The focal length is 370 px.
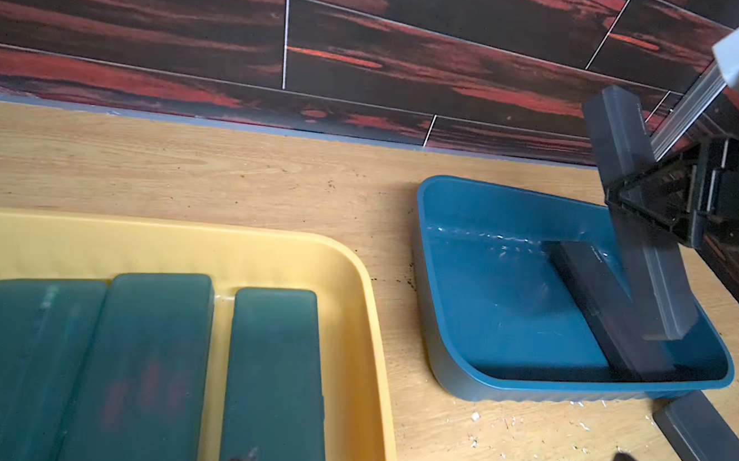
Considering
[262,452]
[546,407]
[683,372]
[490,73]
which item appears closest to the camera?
[262,452]

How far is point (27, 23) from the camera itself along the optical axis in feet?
1.41

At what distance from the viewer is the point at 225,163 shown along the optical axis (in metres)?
0.49

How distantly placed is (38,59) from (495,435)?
58.2 centimetres

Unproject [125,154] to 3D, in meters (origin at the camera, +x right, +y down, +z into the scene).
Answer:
(-0.265, -0.075, 0.464)

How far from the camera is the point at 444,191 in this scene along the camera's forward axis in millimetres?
452

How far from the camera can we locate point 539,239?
1.687ft

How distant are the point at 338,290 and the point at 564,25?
49.3 centimetres

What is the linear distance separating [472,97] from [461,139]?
72mm

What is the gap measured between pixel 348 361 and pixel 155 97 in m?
0.39

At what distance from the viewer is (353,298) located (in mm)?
326

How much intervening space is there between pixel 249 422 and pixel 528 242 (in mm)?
411

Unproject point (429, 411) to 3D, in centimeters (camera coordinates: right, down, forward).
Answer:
(5.6, 15.6, 32.8)

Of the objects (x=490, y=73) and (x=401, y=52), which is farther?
(x=490, y=73)

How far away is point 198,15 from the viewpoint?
0.45 metres

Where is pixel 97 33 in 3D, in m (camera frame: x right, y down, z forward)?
(-0.275, -0.187, 0.446)

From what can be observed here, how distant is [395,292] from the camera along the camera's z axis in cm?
41.2

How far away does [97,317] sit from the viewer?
0.30m

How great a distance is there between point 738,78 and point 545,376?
0.29 m

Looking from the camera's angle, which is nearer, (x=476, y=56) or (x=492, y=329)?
(x=492, y=329)

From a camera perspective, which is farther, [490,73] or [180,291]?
[490,73]

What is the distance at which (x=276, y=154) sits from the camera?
0.53 meters

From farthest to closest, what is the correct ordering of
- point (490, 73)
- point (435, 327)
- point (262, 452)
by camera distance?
1. point (490, 73)
2. point (435, 327)
3. point (262, 452)
